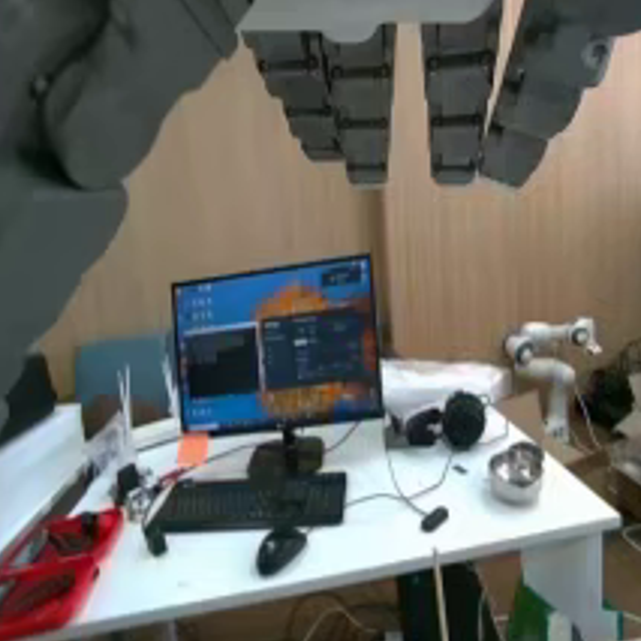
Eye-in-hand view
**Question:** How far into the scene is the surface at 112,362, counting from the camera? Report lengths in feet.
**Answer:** I'd estimate 8 feet.

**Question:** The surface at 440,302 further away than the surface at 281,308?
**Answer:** Yes.

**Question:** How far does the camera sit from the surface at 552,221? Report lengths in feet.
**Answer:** Its depth is about 9 feet.

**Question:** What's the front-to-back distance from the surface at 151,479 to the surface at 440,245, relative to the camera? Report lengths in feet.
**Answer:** 5 feet more distance.

